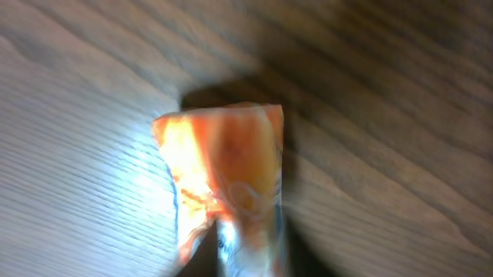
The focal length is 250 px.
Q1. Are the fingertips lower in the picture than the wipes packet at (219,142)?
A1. Yes

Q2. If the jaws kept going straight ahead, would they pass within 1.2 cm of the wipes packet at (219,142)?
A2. No

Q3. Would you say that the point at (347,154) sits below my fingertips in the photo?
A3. No

